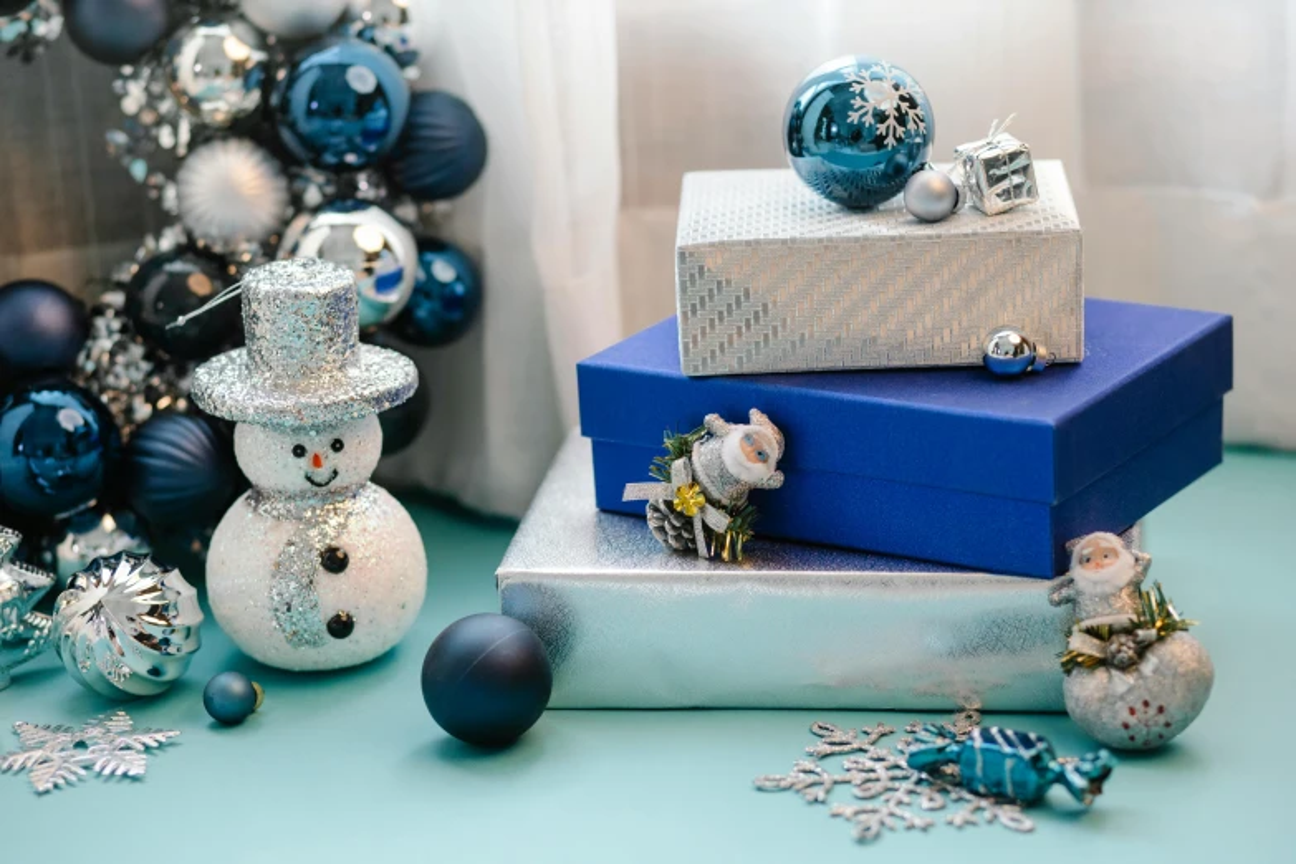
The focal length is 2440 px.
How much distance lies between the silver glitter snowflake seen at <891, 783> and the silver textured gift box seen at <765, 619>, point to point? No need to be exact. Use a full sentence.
Measured point to point, the silver glitter snowflake seen at <891, 783> and the silver textured gift box seen at <765, 619> are 102mm apart.
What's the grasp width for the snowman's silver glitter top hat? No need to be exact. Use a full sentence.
Side to side, the width of the snowman's silver glitter top hat is about 98mm.
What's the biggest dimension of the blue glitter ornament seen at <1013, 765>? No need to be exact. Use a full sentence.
Based on the photo, the length of the blue glitter ornament seen at <1013, 765> is estimated at 83mm.
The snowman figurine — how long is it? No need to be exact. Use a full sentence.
A ruler laid along the snowman figurine would read about 190mm.
